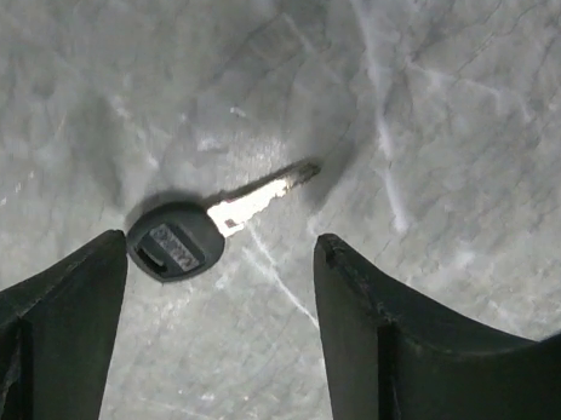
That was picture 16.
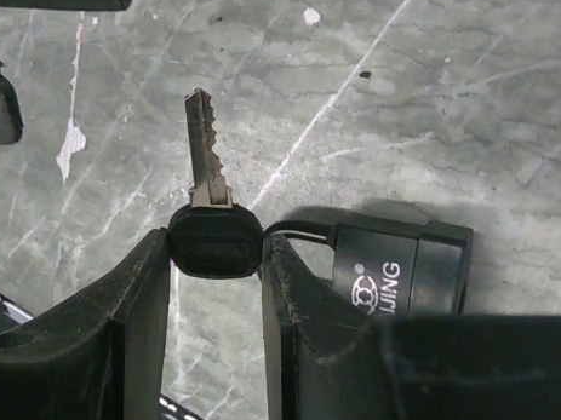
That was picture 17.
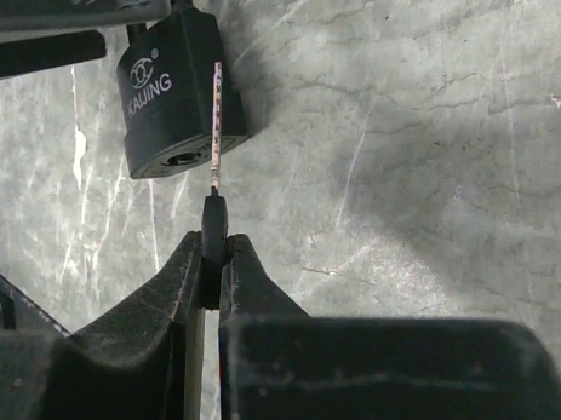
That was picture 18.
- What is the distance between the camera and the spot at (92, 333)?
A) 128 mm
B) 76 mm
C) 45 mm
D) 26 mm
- B) 76 mm
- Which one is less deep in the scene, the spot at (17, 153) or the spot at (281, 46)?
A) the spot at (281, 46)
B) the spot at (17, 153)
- A) the spot at (281, 46)
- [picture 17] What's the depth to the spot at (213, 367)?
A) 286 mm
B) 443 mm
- A) 286 mm
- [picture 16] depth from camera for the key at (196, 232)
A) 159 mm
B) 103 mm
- A) 159 mm
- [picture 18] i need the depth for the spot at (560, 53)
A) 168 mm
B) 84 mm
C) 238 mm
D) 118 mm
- D) 118 mm
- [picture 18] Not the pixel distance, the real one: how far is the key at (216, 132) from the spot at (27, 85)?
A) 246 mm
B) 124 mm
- A) 246 mm
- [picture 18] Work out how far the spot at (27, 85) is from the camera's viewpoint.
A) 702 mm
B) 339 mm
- B) 339 mm
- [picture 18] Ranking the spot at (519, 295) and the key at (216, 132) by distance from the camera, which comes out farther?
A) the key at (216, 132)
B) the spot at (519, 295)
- A) the key at (216, 132)
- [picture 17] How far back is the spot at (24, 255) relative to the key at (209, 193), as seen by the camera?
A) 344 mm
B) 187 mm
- B) 187 mm
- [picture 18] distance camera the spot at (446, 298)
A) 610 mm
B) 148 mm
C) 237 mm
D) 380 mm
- B) 148 mm
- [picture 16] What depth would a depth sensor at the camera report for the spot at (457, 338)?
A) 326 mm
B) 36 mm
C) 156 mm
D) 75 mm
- D) 75 mm
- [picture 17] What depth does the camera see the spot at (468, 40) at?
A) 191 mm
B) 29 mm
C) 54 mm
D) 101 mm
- A) 191 mm
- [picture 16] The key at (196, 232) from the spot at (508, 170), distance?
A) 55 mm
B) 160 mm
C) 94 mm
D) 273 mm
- C) 94 mm
